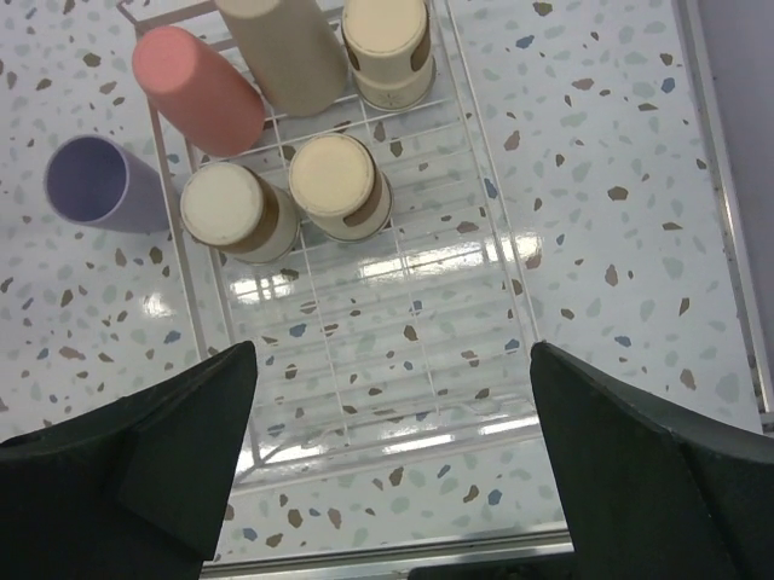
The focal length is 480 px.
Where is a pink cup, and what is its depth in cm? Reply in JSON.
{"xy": [195, 87], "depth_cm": 35.3}
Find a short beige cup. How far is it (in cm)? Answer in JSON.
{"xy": [340, 186], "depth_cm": 35.0}
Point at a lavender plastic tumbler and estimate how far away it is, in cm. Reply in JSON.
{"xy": [98, 184], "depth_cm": 44.1}
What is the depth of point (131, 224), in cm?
43.3
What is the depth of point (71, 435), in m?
0.076
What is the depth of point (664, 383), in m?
0.445
